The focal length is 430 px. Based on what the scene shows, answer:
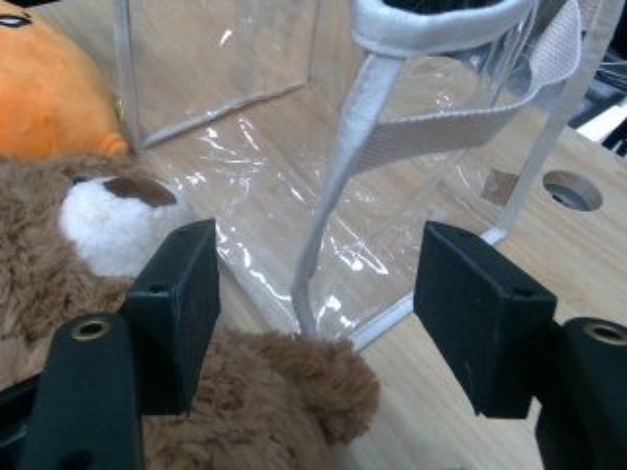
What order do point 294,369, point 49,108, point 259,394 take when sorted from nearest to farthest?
point 259,394
point 294,369
point 49,108

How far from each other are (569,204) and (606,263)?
78 mm

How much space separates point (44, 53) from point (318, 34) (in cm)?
33.3

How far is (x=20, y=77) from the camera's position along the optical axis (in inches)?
9.77

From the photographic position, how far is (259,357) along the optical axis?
18.4 centimetres

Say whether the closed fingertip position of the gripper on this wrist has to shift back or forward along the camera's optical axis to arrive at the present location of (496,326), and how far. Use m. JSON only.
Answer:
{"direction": "back", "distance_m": 0.036}

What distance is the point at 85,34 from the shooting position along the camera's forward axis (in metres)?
0.456

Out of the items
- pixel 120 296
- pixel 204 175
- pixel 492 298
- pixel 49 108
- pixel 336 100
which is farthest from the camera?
pixel 336 100

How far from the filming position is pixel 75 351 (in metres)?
0.061

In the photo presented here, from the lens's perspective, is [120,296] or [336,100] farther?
[336,100]

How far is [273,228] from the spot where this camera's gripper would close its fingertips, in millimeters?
211

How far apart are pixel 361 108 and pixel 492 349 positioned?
76 mm

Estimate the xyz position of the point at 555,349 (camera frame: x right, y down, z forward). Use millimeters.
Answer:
(40, 19, 74)

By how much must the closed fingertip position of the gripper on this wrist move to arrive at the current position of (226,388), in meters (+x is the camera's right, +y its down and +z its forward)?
(-0.028, 0.044, 0.030)

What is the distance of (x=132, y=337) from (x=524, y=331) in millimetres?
66

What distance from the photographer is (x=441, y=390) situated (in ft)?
0.855

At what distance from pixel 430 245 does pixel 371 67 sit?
5.2cm

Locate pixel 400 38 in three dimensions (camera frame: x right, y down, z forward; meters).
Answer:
(0.022, -0.050, 0.111)

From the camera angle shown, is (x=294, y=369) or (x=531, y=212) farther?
(x=531, y=212)

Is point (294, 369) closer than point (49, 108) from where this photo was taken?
Yes

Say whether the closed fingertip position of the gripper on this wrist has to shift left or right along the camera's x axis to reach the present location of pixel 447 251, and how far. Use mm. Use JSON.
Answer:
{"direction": "right", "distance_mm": 30}

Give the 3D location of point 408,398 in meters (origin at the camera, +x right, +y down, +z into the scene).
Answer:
(0.055, 0.096, 0.255)

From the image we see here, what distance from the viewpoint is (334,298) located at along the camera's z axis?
29.0cm

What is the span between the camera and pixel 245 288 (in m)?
0.285

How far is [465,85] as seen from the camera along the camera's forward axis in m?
0.480

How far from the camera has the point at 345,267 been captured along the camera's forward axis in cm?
30.8

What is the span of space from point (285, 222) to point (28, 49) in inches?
8.20
